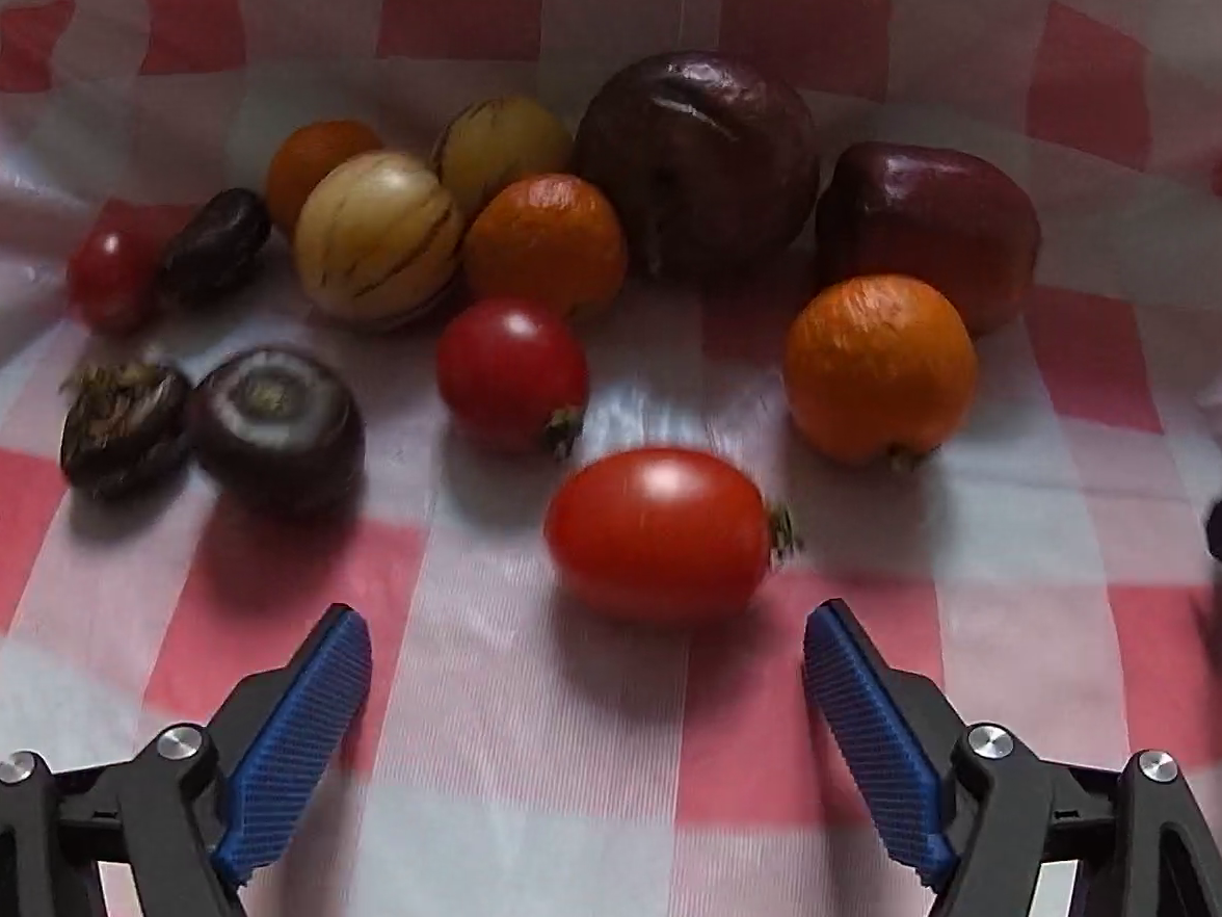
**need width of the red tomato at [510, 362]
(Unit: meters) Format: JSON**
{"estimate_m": 0.033}

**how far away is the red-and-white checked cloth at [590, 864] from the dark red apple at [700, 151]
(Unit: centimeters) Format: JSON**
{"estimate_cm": 15.0}

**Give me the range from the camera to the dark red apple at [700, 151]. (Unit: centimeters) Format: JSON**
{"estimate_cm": 13.6}

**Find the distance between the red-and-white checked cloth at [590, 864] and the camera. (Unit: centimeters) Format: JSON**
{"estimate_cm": 9.6}

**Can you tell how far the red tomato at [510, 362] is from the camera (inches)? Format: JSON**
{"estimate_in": 5.1}

